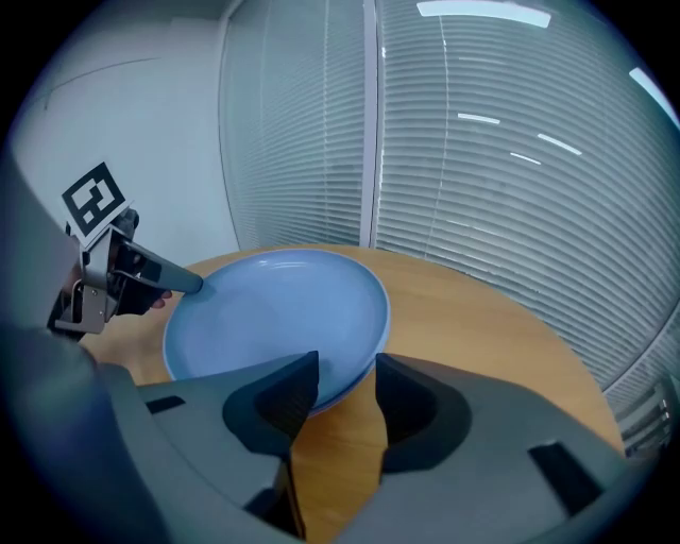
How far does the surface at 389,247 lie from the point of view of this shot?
Estimated at 47.0cm.
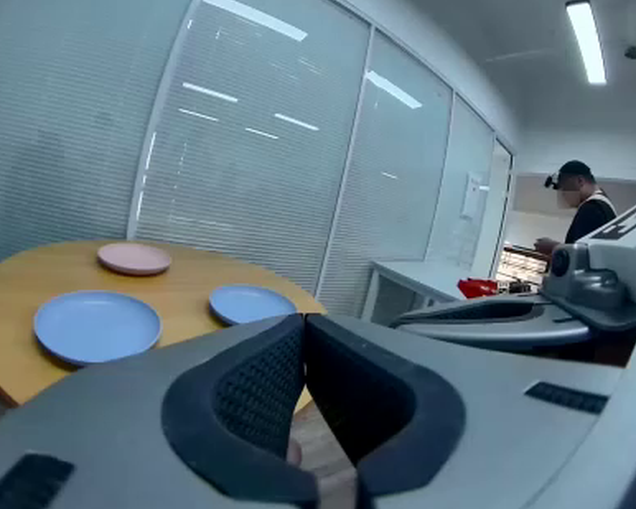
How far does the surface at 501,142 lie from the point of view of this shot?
Estimated at 303.0cm.
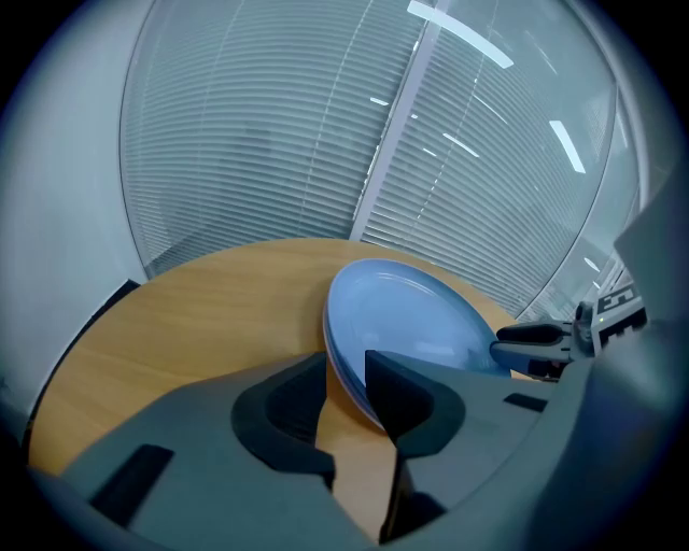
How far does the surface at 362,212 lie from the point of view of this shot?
Estimated at 44.1cm.
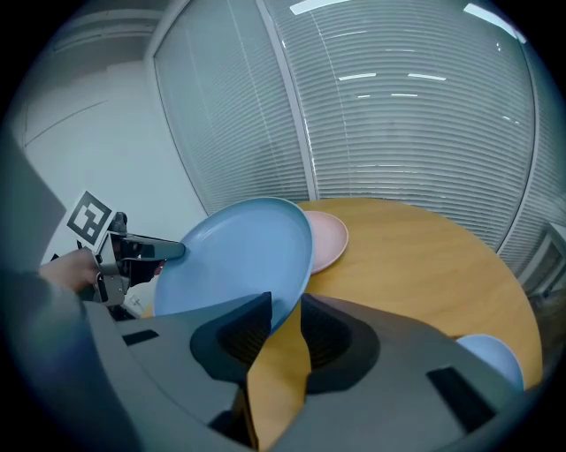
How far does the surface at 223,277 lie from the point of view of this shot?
Estimated at 15.8cm.
